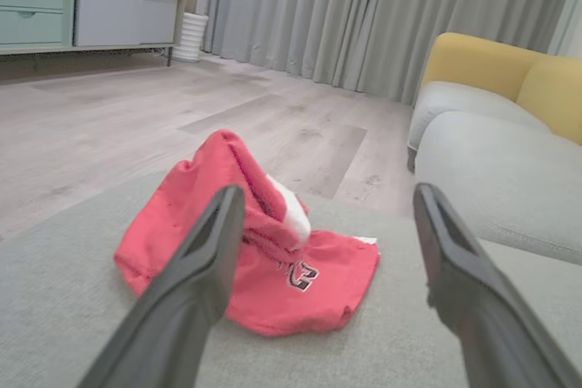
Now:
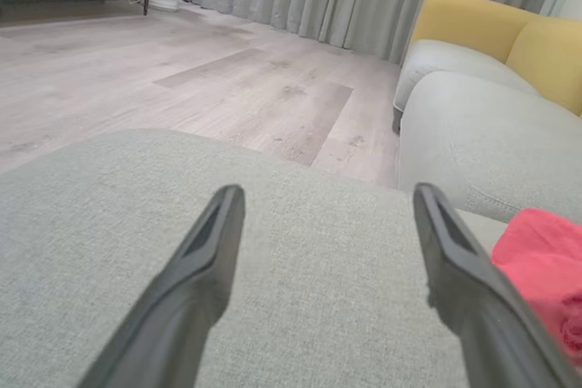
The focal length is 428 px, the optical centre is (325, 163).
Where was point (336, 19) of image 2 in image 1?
[349, 65]
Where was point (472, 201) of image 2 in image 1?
[486, 231]
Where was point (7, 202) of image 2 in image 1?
[81, 229]
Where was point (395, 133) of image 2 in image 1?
[410, 171]
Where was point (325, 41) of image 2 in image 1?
[339, 85]
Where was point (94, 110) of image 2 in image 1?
[125, 155]
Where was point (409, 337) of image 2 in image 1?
[429, 338]
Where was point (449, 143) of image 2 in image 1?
[462, 178]
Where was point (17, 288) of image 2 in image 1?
[102, 295]
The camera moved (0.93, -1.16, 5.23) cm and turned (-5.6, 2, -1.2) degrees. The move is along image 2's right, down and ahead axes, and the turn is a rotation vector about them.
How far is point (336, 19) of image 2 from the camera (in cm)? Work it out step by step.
Same point in image 1: (349, 65)
Lens distortion: small
Corrected for the turn = (349, 65) rotated by (5.6, -2, 1.2) degrees = (337, 20)
Parallax in x = 337 - 336 = 1 px, too small to triangulate
Depth: about 357.3 cm
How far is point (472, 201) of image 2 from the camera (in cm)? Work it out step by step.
Same point in image 1: (486, 231)
Lens distortion: small
Corrected for the turn = (486, 231) rotated by (5.6, -2, 1.2) degrees = (467, 191)
Parallax in y = 191 - 201 = -10 px
Pixels from centre = 191 - 163 = 28 px
Depth = (focal length * move down - pixels from centre * move ahead) / parallax = (428 * (-1.16) - 28 * 5.23) / (-10) = (-496.48 - 146.44) / (-10) = -642.92 / (-10) = 64.3 cm
